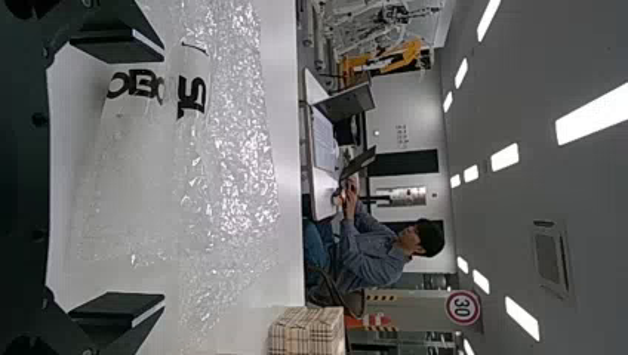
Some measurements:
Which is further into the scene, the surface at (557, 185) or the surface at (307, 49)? surface at (307, 49)
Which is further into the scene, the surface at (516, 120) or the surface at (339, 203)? surface at (516, 120)
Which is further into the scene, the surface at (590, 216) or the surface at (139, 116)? surface at (590, 216)
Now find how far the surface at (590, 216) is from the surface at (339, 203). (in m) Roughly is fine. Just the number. 2.8
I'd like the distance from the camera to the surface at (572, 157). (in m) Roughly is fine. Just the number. 3.2
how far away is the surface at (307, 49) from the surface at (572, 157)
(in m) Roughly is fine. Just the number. 3.2
